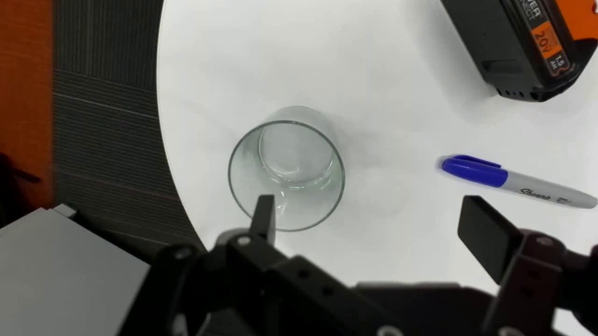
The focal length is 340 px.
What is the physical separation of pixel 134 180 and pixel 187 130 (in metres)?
0.897

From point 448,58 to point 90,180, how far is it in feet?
3.806

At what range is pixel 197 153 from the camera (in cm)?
32.4

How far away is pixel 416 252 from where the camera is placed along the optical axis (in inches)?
13.51

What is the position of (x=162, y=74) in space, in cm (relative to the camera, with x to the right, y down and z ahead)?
(-12.3, -8.4, 30.3)

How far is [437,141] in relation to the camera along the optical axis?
30.8 cm

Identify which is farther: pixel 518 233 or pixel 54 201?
pixel 54 201

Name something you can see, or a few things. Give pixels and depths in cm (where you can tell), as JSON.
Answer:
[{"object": "clear glass tumbler", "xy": [291, 170]}, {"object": "blue-capped Sharpie marker", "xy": [520, 182], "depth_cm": 29.9}]

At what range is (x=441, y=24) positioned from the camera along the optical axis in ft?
0.917

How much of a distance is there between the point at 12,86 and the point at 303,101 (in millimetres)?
1142

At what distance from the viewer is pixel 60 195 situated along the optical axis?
1132mm

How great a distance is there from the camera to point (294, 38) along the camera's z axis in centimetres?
29.0

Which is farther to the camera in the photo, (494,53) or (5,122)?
(5,122)

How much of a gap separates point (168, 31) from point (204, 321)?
10.26 inches

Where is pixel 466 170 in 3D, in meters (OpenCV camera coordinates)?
(0.144, 0.001, 0.301)

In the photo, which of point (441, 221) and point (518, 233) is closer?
point (518, 233)

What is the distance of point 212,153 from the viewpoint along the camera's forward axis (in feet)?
1.061

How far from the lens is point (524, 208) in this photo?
12.65 inches
